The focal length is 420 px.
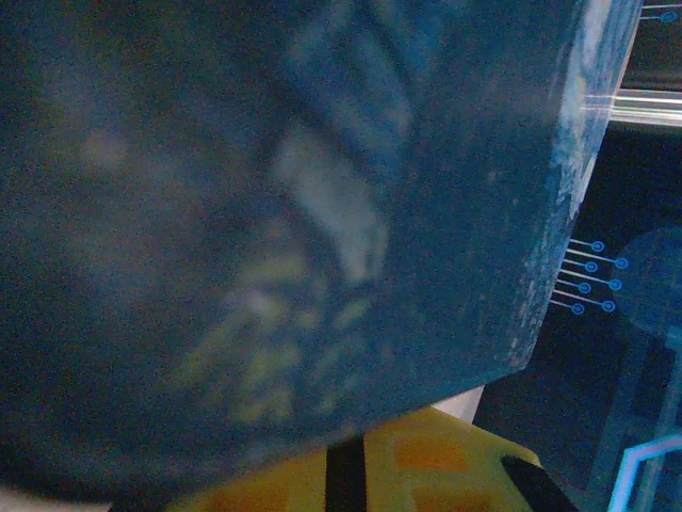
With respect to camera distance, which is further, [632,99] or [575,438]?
[632,99]

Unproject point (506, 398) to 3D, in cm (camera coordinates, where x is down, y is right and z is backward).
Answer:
(23.4, 27.1, -67.5)

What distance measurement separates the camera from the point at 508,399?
2.207 feet

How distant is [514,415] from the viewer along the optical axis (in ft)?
2.17

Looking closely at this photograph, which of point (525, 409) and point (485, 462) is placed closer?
point (485, 462)

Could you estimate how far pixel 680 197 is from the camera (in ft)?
2.15

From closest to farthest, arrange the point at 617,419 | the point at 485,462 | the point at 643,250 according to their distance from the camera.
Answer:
the point at 485,462, the point at 617,419, the point at 643,250

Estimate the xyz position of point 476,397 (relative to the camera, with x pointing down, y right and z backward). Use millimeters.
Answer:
(204, 196, -595)

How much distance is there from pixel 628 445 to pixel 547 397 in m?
0.12

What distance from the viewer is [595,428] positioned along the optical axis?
0.61m

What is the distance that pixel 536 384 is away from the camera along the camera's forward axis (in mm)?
662

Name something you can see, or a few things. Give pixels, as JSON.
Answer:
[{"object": "box", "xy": [268, 213]}]

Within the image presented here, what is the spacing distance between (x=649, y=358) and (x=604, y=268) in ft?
0.49

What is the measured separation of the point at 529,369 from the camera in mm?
673

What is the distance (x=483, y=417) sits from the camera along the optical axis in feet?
2.23

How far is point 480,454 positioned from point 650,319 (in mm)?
721

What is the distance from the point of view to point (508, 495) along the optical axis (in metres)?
0.06

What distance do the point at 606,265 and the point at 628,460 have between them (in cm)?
29.0
